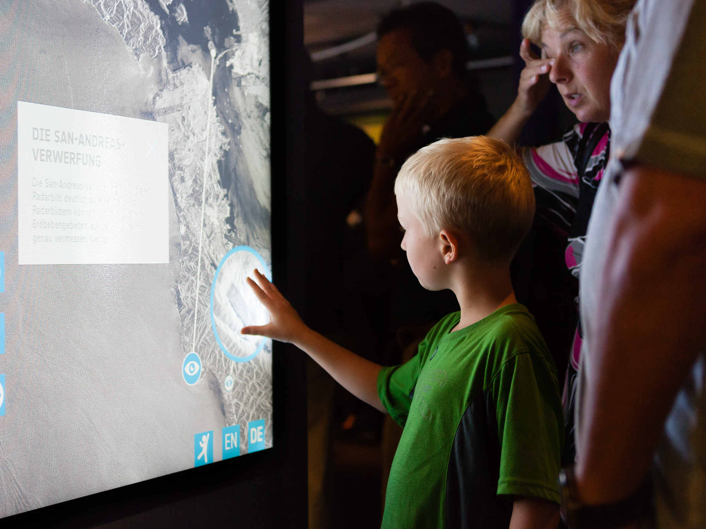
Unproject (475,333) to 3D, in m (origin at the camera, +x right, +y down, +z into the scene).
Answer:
(0.18, 0.10, 1.01)

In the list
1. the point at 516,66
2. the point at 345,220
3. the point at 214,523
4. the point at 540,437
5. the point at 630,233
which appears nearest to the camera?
the point at 630,233

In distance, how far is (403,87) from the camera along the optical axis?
170 centimetres

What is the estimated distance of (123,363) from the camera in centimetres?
94

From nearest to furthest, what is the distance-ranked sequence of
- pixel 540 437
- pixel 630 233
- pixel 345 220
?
1. pixel 630 233
2. pixel 540 437
3. pixel 345 220

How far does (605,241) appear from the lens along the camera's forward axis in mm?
488

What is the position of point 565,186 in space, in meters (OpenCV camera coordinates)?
(0.43, -0.16, 1.36)

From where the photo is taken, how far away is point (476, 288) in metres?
1.05

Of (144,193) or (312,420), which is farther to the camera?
(312,420)

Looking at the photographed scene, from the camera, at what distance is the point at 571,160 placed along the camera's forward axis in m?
1.35

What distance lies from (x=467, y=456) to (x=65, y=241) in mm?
608

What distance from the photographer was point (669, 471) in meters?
0.52

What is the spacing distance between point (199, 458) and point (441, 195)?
1.80 ft

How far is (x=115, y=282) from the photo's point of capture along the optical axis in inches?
36.4

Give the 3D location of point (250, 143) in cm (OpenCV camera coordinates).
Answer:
(-17, -20, 114)

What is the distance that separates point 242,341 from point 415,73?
2.91ft

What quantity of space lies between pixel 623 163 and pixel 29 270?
2.22 feet

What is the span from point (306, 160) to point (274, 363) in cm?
73

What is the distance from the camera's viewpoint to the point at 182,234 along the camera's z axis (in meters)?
1.01

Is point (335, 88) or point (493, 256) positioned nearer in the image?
point (493, 256)

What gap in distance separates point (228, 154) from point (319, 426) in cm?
93

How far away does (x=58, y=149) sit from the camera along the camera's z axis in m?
0.85

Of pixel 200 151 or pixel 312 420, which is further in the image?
pixel 312 420
